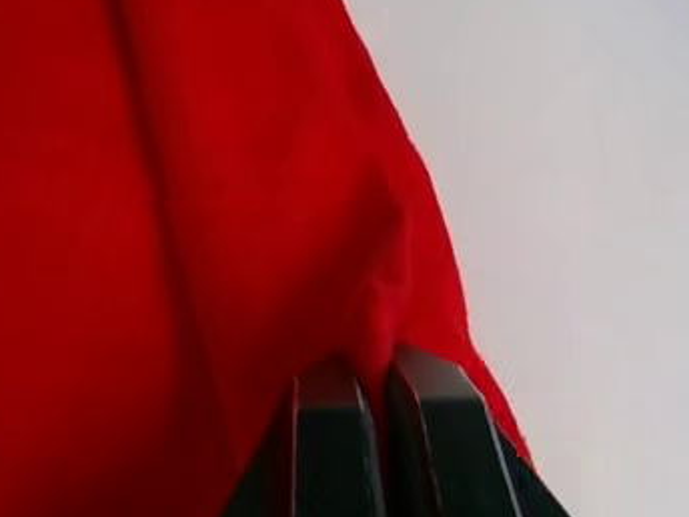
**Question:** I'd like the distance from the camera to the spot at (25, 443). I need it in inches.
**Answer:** I'd say 3.8in.

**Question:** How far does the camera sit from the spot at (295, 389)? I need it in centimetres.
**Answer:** Maybe 7.8cm.

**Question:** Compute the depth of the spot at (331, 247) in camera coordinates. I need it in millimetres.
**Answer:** Looks like 117mm.

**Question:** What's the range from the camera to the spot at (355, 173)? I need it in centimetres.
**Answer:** 13.1cm or so.

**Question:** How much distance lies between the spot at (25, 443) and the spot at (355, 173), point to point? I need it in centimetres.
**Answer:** My estimate is 6.6cm.

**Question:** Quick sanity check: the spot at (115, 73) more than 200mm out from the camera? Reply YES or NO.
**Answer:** NO.

